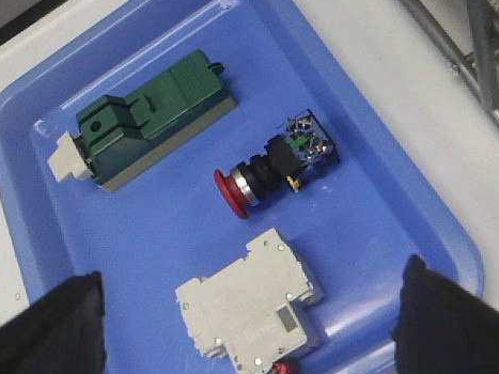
**If a person has spotted the green block seen at (x=149, y=114), is looking rightward in the picture the right advice for finding the button seen at (x=278, y=161)?**
Yes.

**Counting pixel columns from the left edge, does the button seen at (x=278, y=161) sit in a higher-numbered column than the green block seen at (x=149, y=114)?**
Yes.

